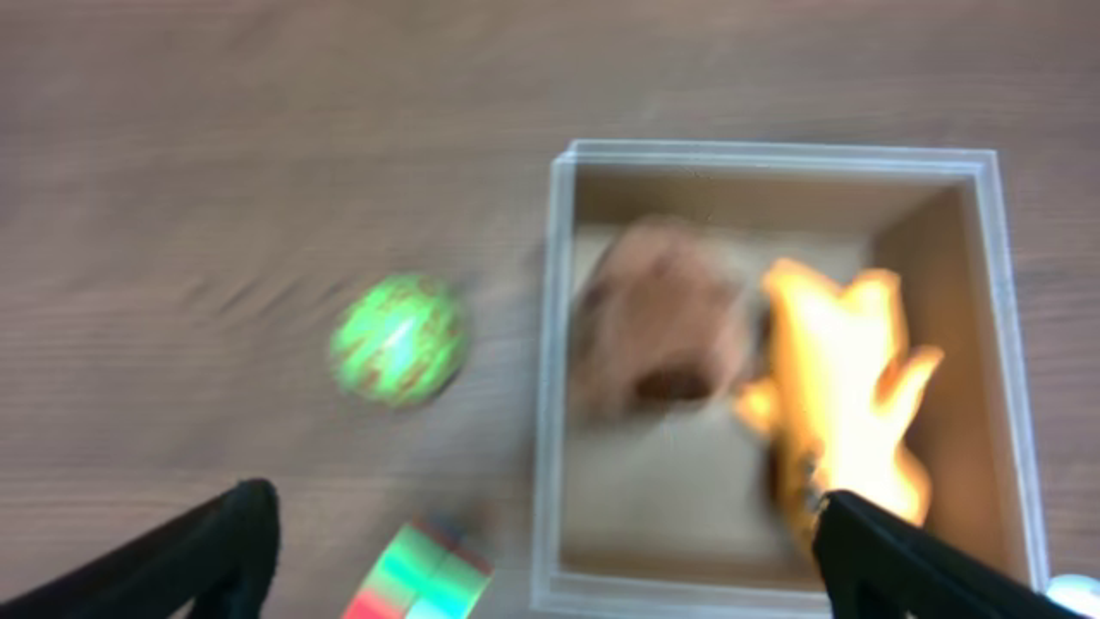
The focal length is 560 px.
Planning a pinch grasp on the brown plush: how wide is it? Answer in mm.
Something like 73 millimetres.
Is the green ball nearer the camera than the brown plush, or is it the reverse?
The brown plush is closer.
